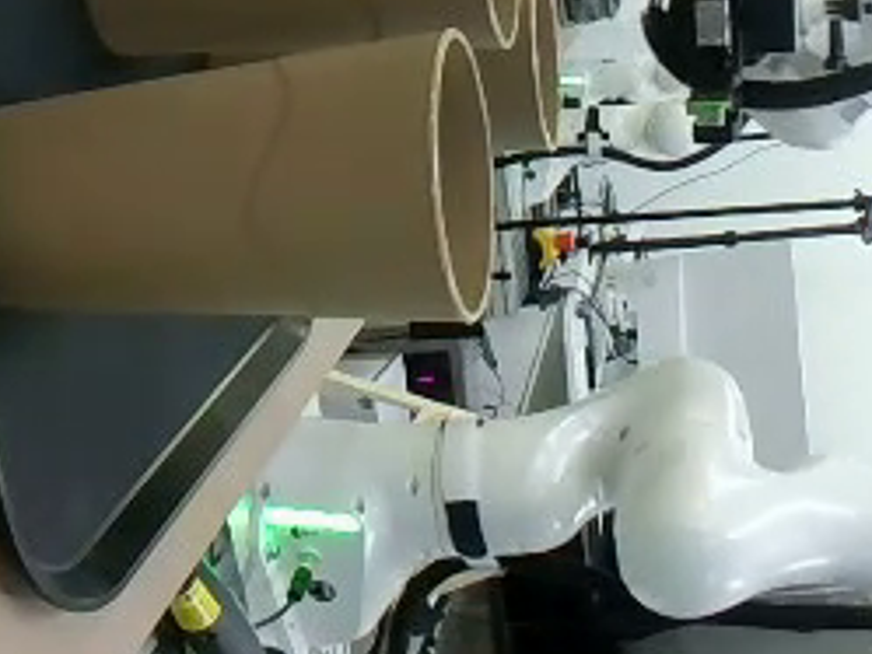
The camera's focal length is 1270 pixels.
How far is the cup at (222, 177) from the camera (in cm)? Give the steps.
Real span: about 7.0 cm
Edges: (222, 71), (222, 313)
Span in the image = 313 - 71 = 242 px
Depth = focal length * real span / span in the image = 1270 * 7.0 / 242 = 36.7 cm
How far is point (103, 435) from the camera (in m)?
0.447
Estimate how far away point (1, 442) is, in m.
0.375
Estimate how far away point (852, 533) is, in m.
0.885
